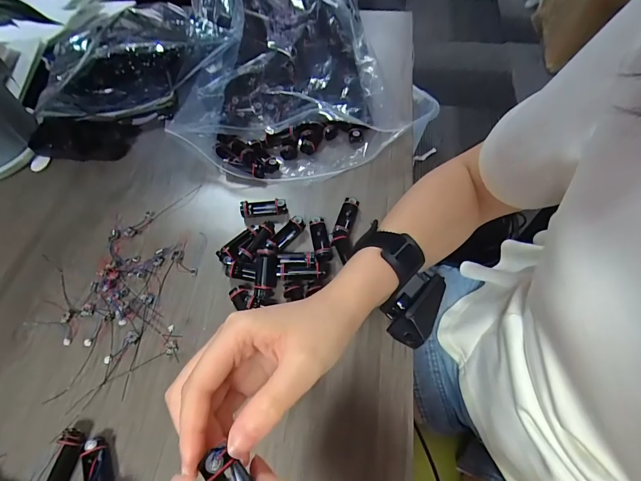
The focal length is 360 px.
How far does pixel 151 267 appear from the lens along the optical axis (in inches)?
14.54

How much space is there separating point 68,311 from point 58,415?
9.5cm

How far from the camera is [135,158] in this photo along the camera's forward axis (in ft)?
1.489

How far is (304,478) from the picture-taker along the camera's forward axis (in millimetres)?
268

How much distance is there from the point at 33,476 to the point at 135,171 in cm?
31.2

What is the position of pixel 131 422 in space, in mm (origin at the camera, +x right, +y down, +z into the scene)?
(-157, 151, 298)

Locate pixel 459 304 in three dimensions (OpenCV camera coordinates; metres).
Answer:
(0.181, 0.084, 0.468)

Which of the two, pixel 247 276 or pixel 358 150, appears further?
pixel 358 150

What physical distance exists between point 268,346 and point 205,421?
0.048 m

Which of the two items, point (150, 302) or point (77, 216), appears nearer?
point (150, 302)

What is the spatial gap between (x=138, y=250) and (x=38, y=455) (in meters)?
0.190

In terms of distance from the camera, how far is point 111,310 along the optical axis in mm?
342

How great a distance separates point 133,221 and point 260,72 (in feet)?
0.778

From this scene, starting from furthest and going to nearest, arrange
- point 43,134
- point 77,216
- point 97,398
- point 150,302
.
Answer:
point 43,134 > point 77,216 > point 150,302 > point 97,398

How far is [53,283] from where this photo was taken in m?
0.366

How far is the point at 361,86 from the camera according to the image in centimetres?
44.3

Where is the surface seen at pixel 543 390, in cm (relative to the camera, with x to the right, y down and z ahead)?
(19.2, 13.0, 31.0)

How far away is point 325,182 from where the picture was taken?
41.8 centimetres

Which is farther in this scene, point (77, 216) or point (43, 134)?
point (43, 134)

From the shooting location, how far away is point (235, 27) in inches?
17.75

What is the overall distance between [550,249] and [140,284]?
1.190 ft

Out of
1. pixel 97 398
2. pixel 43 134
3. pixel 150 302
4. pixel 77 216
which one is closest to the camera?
pixel 97 398

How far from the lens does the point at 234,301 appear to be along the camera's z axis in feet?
1.099
